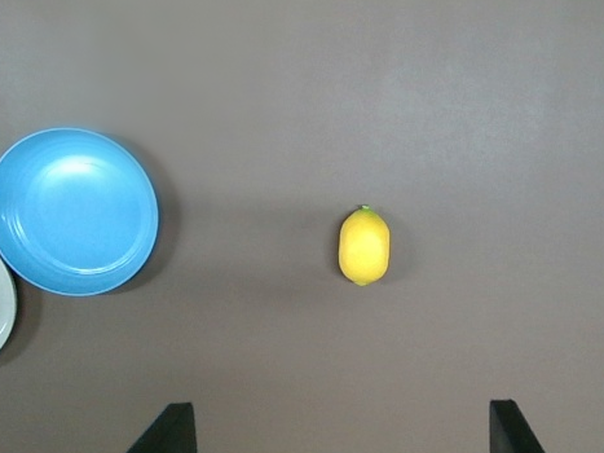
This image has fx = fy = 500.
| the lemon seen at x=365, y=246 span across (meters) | 0.061 |
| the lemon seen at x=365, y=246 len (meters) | 0.091 |
